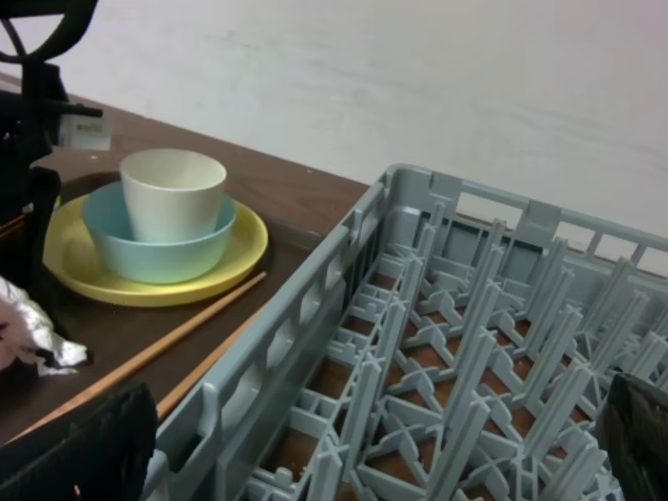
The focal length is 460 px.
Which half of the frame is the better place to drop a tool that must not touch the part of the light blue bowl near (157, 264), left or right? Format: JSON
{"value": "right"}
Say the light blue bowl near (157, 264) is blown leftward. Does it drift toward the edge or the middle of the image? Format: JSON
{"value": "the edge"}
